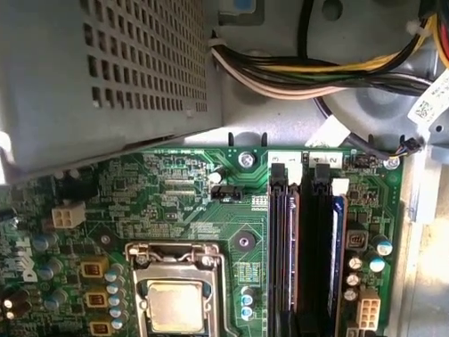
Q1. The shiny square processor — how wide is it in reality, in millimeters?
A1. 30

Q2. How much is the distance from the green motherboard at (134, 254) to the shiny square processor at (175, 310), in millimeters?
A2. 38

